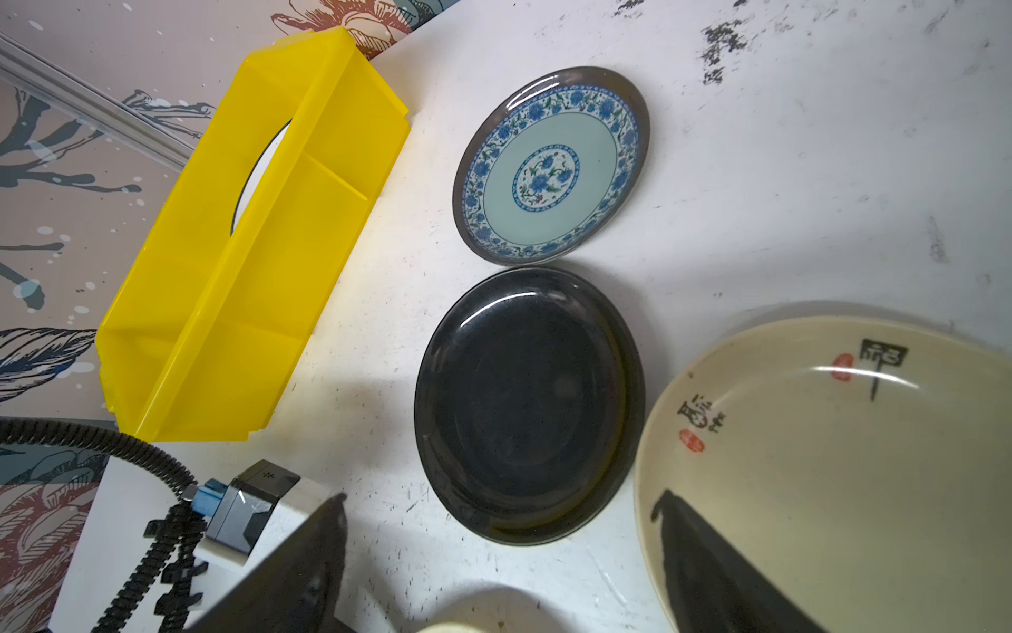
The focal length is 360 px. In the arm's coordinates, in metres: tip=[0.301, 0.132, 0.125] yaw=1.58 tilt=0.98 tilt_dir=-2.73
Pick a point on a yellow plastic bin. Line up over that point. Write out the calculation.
Yellow plastic bin: at (205, 331)
Going straight down, the gripper lands at: (607, 499)
Error right in the image ≈ -0.286 m
Error up in the image ≈ 0.107 m
Image right, in the arm's axes = (cos(yaw), sin(yaw)) = (cos(1.58), sin(1.58)) = (-0.009, 1.000)
Image up, in the arm's axes = (-sin(yaw), cos(yaw)) = (-1.000, -0.009)
Move = error right * image right + error up * image up = -0.286 * (-0.009, 1.000) + 0.107 * (-1.000, -0.009) = (-0.104, -0.287) m
Target = tip + move = (0.301, 0.132) + (-0.104, -0.287) = (0.197, -0.155) m
Length of the move = sqrt((-0.104)^2 + (-0.287)^2) = 0.305 m
Lined up before the move (within 0.02 m)? 0.305 >= 0.02, so no
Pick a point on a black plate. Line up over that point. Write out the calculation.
Black plate: at (528, 392)
Going straight down, the gripper lands at: (607, 499)
Error right in the image ≈ -0.046 m
Error up in the image ≈ 0.055 m
Image right, in the arm's axes = (cos(yaw), sin(yaw)) = (cos(1.58), sin(1.58)) = (-0.009, 1.000)
Image up, in the arm's axes = (-sin(yaw), cos(yaw)) = (-1.000, -0.009)
Move = error right * image right + error up * image up = -0.046 * (-0.009, 1.000) + 0.055 * (-1.000, -0.009) = (-0.055, -0.046) m
Target = tip + move = (0.301, 0.132) + (-0.055, -0.046) = (0.246, 0.086) m
Length of the move = sqrt((-0.055)^2 + (-0.046)^2) = 0.072 m
Lined up before the move (within 0.02 m)? 0.072 >= 0.02, so no
